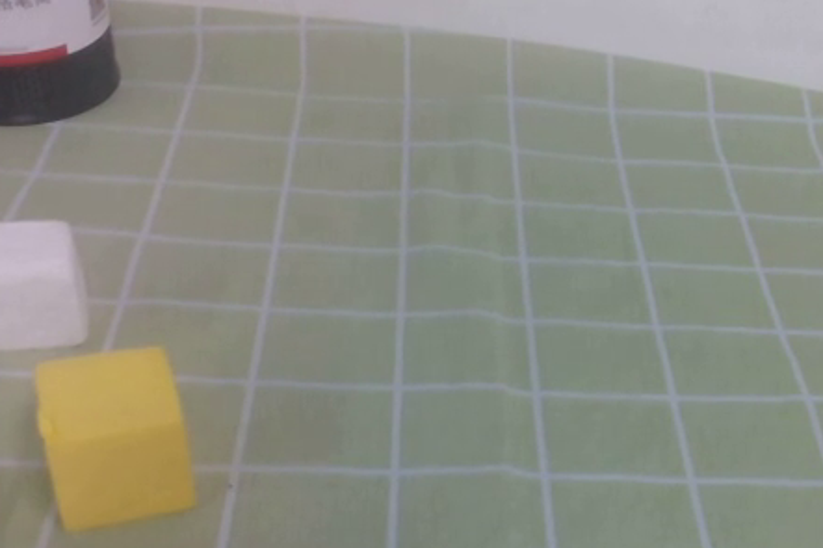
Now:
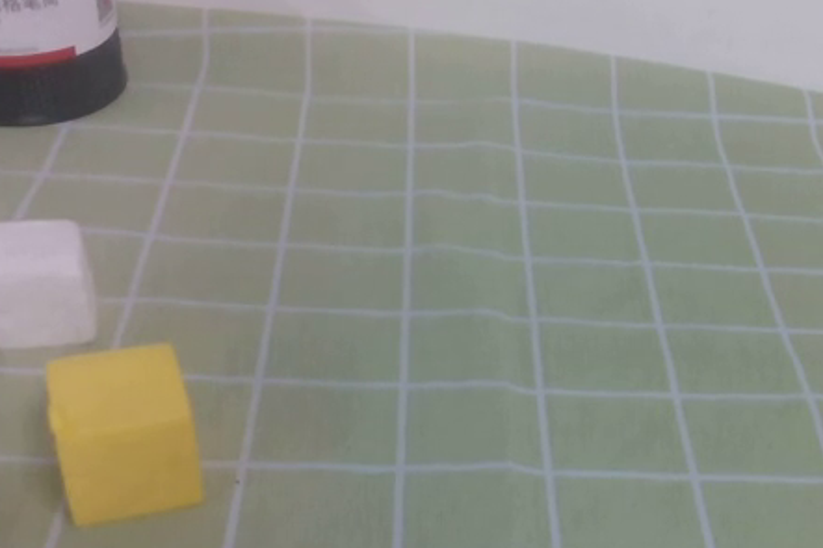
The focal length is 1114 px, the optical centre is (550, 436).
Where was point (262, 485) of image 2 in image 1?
[255, 489]
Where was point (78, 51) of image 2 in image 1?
[70, 49]
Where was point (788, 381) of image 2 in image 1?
[786, 383]
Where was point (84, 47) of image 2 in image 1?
[76, 45]
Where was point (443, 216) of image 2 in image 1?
[438, 216]
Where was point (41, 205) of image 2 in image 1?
[33, 205]
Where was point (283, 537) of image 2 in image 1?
[276, 542]
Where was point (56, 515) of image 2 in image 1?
[46, 520]
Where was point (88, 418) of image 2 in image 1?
[78, 423]
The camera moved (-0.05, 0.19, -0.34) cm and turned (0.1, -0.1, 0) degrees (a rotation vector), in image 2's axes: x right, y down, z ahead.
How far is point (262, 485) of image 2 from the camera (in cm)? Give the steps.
In image 1: (255, 489)
Lens distortion: small
Without the rotation = (255, 489) rotated by (-0.1, 0.1, 0) degrees = (257, 491)
Disparity in y = 491 - 485 = 6 px, too small to triangulate
Depth by eye ≈ 34.6 cm
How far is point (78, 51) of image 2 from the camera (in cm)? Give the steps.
In image 1: (70, 49)
Lens distortion: small
Without the rotation = (70, 49) rotated by (-0.1, 0.1, 0) degrees = (73, 51)
Disparity in x = 73 - 78 = -5 px, too small to triangulate
Depth by eye ≈ 47.9 cm
